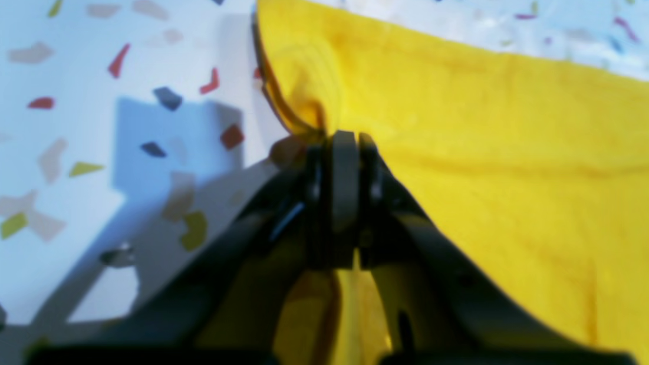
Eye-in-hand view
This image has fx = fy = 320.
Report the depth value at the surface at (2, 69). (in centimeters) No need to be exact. about 11 centimeters
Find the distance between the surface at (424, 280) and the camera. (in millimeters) about 66 millimeters
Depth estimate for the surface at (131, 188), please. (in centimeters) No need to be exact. about 11 centimeters
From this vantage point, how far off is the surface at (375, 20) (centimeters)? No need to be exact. about 14 centimeters
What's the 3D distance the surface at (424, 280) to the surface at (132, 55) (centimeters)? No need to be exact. about 13 centimeters
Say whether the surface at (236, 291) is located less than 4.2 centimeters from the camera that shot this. no
